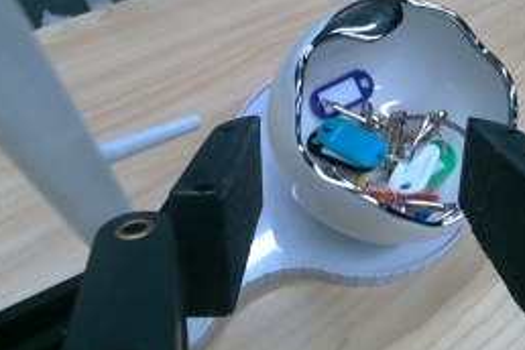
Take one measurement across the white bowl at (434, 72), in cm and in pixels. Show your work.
Physical span ≈ 13.6 cm
Edge pixels: (334, 229), (439, 6)
Span in the image = √((439 − 334)² + (229 − 6)²) = 246 px
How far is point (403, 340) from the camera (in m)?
0.24
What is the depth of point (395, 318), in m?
0.25
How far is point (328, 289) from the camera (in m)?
0.26
